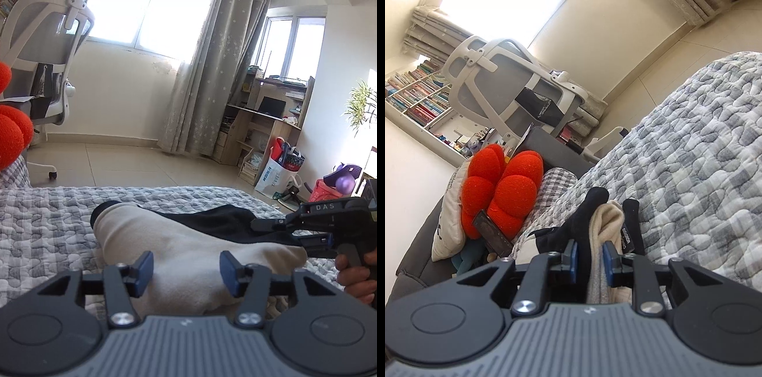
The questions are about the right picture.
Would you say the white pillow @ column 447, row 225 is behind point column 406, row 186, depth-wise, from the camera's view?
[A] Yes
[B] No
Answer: [B] No
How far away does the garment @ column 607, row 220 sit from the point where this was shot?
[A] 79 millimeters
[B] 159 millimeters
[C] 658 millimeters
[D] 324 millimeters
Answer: [B] 159 millimeters
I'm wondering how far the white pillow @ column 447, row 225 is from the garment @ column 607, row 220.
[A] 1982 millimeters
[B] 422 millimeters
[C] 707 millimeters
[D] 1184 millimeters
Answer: [C] 707 millimeters
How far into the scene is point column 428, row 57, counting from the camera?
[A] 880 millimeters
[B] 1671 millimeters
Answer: [B] 1671 millimeters
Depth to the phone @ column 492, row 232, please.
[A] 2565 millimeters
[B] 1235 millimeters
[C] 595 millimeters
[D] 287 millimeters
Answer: [C] 595 millimeters
